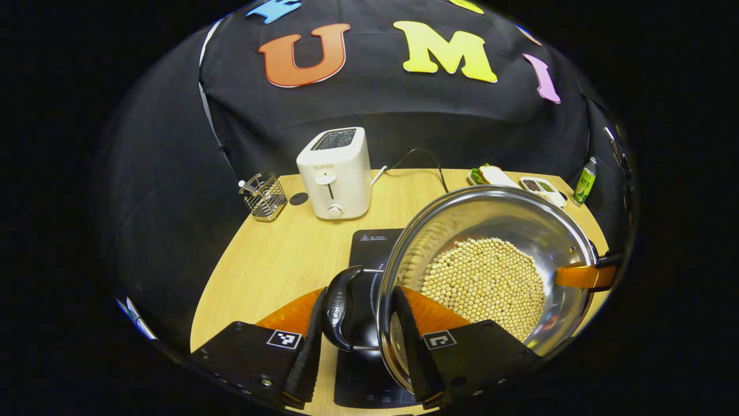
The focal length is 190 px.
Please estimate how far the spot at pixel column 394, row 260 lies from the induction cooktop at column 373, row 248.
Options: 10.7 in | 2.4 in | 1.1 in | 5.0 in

5.0 in

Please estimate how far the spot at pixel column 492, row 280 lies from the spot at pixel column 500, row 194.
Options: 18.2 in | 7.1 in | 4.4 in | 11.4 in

4.4 in

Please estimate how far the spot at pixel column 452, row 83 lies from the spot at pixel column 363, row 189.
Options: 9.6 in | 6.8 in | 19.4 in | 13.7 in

19.4 in

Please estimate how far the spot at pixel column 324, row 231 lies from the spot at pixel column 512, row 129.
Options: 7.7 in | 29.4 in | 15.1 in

29.4 in

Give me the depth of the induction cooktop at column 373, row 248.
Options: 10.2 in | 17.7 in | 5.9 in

10.2 in

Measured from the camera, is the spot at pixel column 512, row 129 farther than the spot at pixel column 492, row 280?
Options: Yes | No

Yes

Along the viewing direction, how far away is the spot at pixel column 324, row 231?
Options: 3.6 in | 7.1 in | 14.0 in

14.0 in

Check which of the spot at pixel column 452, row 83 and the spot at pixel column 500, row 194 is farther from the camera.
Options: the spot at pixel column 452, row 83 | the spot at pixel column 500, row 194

the spot at pixel column 452, row 83

